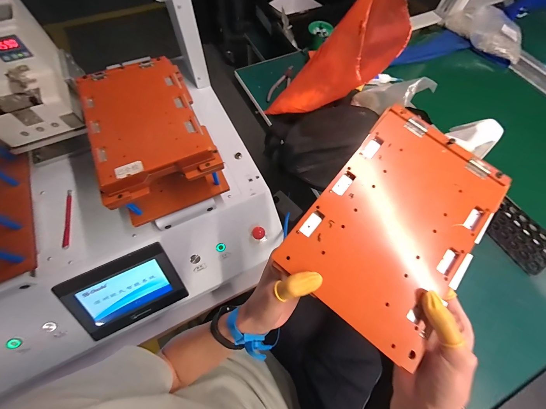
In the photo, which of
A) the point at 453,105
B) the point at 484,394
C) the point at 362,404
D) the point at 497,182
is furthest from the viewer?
the point at 453,105

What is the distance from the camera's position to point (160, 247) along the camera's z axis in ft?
1.572

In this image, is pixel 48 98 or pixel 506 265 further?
pixel 506 265

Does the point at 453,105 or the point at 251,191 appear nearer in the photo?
the point at 251,191

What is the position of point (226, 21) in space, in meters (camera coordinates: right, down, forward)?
(-0.316, -1.239, 1.579)

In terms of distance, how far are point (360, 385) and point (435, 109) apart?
0.989m

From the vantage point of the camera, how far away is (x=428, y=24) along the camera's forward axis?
832 mm

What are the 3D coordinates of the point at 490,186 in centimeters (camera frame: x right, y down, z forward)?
(25.0, -2.1, 26.9)

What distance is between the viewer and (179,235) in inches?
19.16

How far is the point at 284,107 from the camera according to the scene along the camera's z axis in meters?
0.572

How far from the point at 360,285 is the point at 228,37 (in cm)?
198.2

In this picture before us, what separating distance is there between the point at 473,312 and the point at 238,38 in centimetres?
183.8

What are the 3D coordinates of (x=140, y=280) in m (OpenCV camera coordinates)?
(-0.274, 0.158, 0.482)

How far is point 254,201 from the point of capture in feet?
1.736

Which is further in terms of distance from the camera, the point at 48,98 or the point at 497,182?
the point at 48,98

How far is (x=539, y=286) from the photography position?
455mm

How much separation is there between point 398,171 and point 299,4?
1347 millimetres

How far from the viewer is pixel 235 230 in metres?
0.531

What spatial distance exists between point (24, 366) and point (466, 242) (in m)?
0.774

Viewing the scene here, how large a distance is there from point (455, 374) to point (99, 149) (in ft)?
1.674

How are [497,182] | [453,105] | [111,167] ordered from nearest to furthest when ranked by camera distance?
[497,182]
[111,167]
[453,105]

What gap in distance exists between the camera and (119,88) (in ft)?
1.346

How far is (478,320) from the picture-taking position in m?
0.503
